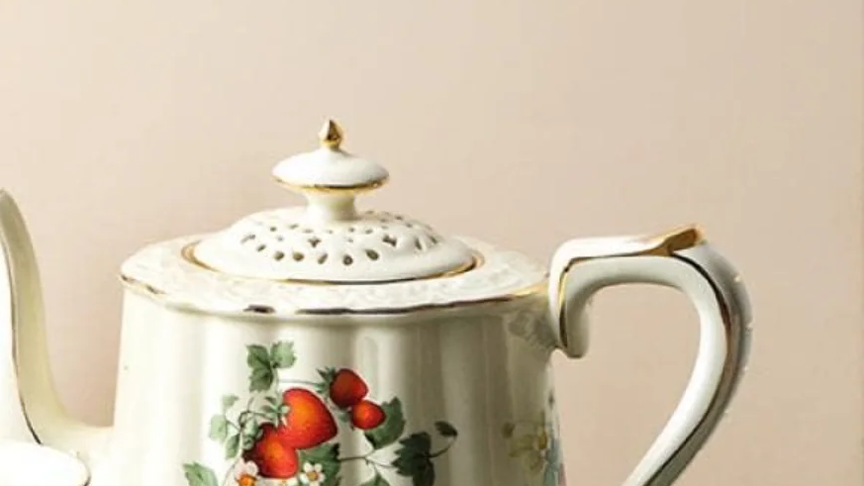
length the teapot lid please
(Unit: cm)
roughly 7.8 cm
